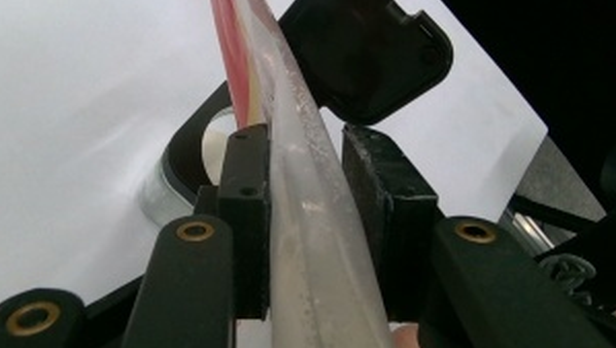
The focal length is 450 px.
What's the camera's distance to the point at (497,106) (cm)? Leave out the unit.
46.4
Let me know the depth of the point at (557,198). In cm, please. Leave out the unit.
157.1
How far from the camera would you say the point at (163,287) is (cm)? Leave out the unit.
6.2
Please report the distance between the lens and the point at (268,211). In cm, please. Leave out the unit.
8.4
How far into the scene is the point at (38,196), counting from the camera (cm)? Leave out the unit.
23.4
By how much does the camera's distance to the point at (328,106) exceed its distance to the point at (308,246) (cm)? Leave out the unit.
15.9
